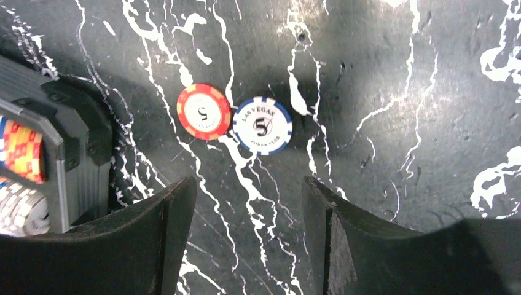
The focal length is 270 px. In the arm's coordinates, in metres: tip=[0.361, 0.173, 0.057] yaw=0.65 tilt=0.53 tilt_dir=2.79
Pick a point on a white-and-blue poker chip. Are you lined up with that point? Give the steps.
White-and-blue poker chip: pixel (263, 124)
Where the gripper would land: (265, 153)
Gap right in the picture ≈ -0.002 m
Gap up in the picture ≈ 0.020 m
Picture right, in the arm's axes = (cos(yaw), sin(yaw)) = (cos(0.65), sin(0.65)) = (0.796, 0.605)
Picture up, in the arm's axes = (-sin(yaw), cos(yaw)) = (-0.605, 0.796)
Move = gap right × picture right + gap up × picture up = -0.002 × (0.796, 0.605) + 0.020 × (-0.605, 0.796) = (-0.014, 0.015) m
New position = tip + move = (0.361, 0.173) + (-0.014, 0.015) = (0.347, 0.188) m
Length of the move = √((-0.014)² + 0.015²) = 0.021 m
Lined up (within 0.02 m)? 0.021 ≥ 0.02, so no
